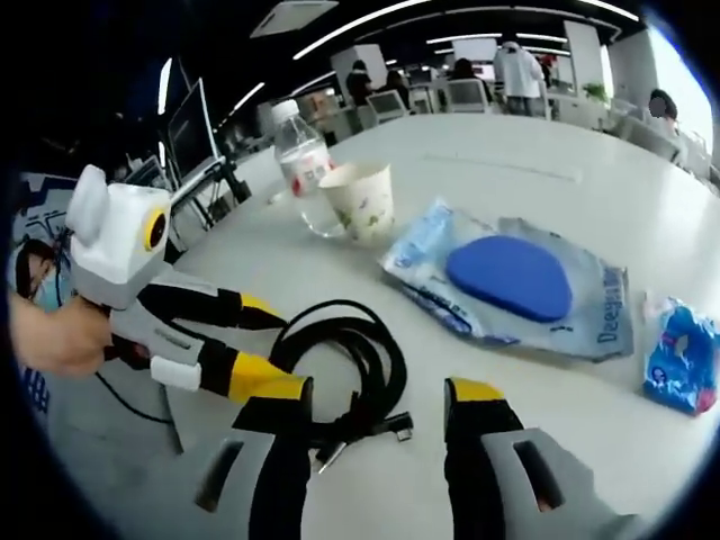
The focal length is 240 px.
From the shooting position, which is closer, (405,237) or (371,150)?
(405,237)

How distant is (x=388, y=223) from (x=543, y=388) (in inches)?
8.06

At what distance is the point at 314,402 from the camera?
0.487 ft

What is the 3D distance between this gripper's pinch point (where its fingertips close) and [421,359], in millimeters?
34

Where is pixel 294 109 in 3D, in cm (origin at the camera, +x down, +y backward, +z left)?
(-18.0, -20.4, 8.8)

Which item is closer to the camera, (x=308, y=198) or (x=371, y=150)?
(x=308, y=198)

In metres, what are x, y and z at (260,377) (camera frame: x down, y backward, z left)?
(0.060, -0.118, 0.066)

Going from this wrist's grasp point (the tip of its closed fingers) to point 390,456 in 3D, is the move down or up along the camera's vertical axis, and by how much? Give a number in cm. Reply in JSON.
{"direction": "down", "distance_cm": 5.2}

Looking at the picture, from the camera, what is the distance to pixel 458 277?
0.181 meters

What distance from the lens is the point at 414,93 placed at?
283.4 cm

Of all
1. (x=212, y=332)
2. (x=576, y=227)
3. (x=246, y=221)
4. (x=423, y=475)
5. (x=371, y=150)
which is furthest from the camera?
(x=371, y=150)

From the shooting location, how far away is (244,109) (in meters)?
3.493

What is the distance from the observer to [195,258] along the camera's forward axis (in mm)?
432

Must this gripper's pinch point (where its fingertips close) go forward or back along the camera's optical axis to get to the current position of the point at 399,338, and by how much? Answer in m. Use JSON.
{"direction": "forward", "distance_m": 0.043}

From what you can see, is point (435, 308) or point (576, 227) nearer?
point (435, 308)

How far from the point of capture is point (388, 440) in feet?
0.391

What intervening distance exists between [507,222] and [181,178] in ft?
3.004

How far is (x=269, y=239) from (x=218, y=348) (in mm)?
270

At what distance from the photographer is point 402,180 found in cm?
37.2

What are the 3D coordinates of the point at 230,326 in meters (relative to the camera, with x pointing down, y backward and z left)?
(0.046, -0.177, 0.126)

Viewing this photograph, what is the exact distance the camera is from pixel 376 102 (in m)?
2.467

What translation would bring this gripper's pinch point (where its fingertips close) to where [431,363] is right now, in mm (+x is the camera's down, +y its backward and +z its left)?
(5, -22, -27)

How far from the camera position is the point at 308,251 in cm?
29.1

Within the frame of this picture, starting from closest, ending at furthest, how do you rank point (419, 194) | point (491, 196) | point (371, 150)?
point (491, 196), point (419, 194), point (371, 150)

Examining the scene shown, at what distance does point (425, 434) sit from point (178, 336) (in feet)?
0.515

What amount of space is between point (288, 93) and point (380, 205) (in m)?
5.611

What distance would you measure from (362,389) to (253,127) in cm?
542.7
